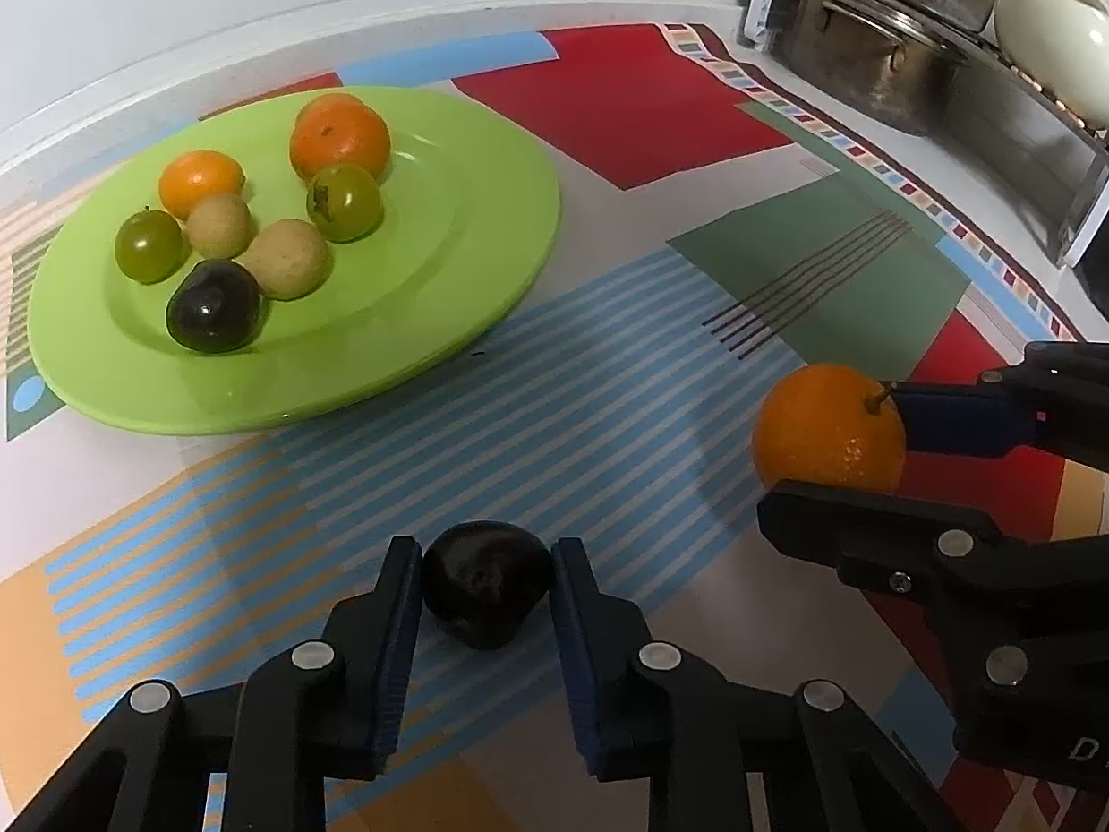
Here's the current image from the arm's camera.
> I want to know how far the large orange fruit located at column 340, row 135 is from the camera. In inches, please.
Estimated at 7 inches.
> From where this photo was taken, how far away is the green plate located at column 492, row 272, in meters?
Somewhere near 0.17 meters.
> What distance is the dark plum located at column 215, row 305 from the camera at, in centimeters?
The camera is 15 centimeters from the dark plum located at column 215, row 305.
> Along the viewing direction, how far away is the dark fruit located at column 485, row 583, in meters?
It's roughly 0.11 meters from the lens.
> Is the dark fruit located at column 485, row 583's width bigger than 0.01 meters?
yes
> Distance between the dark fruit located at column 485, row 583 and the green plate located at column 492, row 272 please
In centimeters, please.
Around 10 centimeters, point to point.
